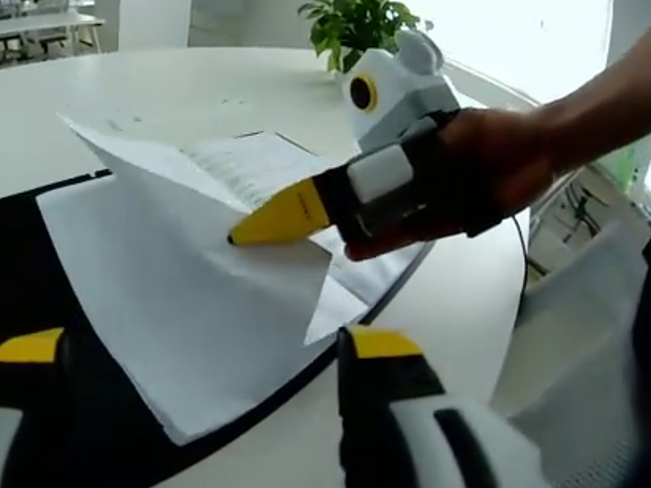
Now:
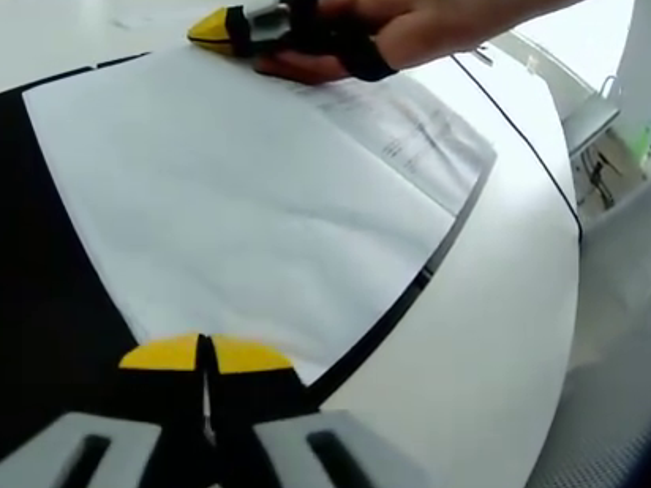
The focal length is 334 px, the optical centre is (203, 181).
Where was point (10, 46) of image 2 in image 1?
[19, 141]
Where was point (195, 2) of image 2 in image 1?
[180, 97]
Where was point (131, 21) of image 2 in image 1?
[124, 121]
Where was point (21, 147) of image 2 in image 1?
[40, 250]
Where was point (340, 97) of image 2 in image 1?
hidden
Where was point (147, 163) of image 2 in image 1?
[136, 270]
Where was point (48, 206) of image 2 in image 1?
[66, 300]
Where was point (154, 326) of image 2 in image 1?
[139, 382]
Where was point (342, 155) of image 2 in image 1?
hidden
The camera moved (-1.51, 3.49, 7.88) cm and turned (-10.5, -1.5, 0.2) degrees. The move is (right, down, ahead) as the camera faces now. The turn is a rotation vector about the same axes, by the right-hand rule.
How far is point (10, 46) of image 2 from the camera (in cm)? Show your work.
Same point in image 1: (19, 141)
Lens distortion: too large to triangulate
Depth by eye: about 35.5 cm
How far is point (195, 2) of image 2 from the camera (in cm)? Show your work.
Same point in image 1: (180, 97)
Lens distortion: too large to triangulate
Depth by eye: about 53.7 cm
